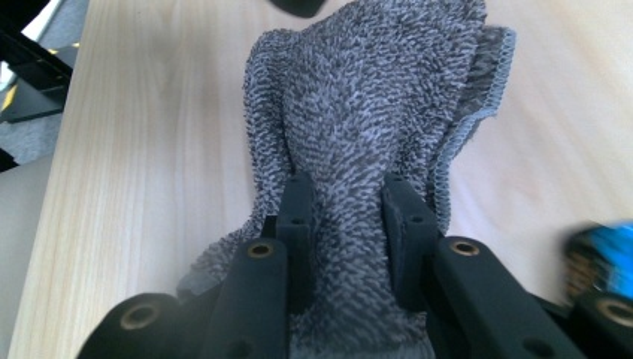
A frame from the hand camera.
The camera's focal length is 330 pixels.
The scene depth at the grey cloth at column 373, row 97 is 96 mm.
The camera is separated from pixel column 27, row 65 by 948 mm.
The z-distance from the camera to pixel column 161, row 265 is 165 mm.
The z-distance from the camera to pixel column 115, row 160 is 199 mm.
The z-distance from the camera to pixel column 115, row 299 is 160 mm.
Pixel column 172, row 240 lies at a distance from the grey cloth at column 373, row 97 of about 132 mm.
The depth of pixel column 102, row 246 is 175 mm.
As far as I can tell, pixel column 238, row 213 is 172 mm from the camera.
